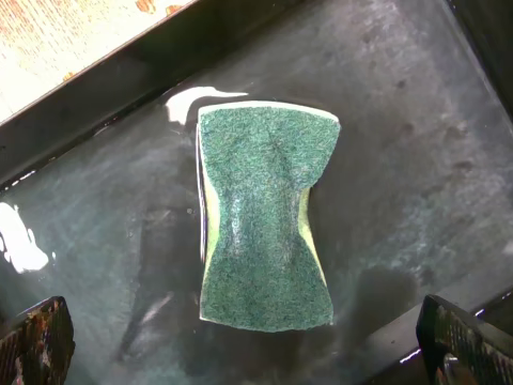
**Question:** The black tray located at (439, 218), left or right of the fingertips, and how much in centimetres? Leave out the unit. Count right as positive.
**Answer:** +9.3

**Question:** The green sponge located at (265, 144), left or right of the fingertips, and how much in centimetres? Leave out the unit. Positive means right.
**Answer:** +0.7

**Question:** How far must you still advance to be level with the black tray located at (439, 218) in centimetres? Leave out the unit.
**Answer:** 7.3

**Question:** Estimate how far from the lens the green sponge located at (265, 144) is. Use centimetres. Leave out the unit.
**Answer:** 12.4

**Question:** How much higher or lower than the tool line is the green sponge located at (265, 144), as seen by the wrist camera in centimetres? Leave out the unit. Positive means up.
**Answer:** +3.3

